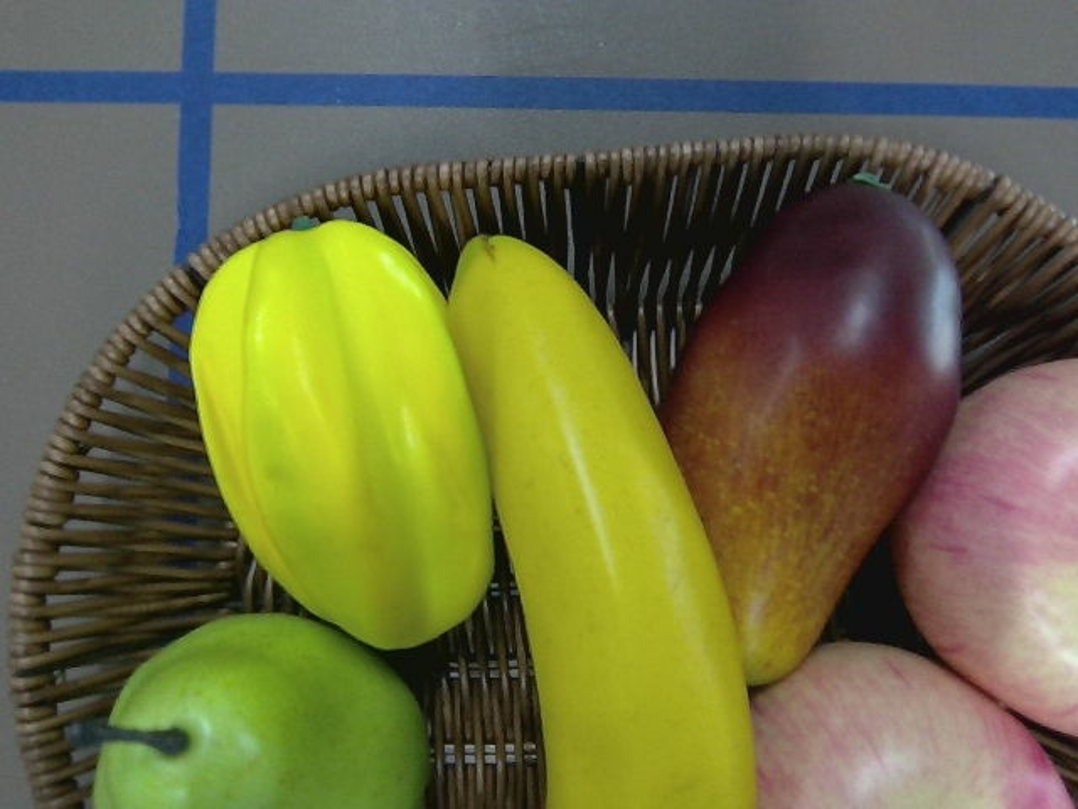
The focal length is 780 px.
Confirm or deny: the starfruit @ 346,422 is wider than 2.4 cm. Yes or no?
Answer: yes
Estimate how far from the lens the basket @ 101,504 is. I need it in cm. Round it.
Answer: 20 cm
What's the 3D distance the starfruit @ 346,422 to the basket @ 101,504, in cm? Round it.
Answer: 9 cm
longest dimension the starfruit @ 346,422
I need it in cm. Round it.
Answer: 10 cm
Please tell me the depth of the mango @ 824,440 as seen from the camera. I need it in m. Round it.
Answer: 0.17 m
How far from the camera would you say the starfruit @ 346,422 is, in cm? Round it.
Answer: 16 cm
